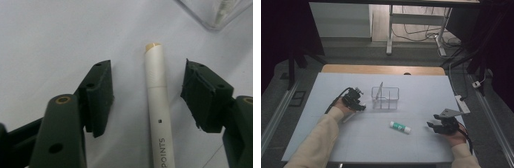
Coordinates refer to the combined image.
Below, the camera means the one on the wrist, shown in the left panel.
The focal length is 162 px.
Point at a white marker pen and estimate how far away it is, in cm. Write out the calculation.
Pixel: (158, 107)
Edge pixels: (148, 111), (169, 109)
Apparent size = √((169 - 148)² + (111 - 109)²) = 21 px
Actual size ≈ 1.3 cm
Depth = focal length · actual size / apparent size = 162 · 1.3 / 21 = 10.0 cm
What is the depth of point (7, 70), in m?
0.10
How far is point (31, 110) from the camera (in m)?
0.10
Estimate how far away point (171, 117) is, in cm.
10.7
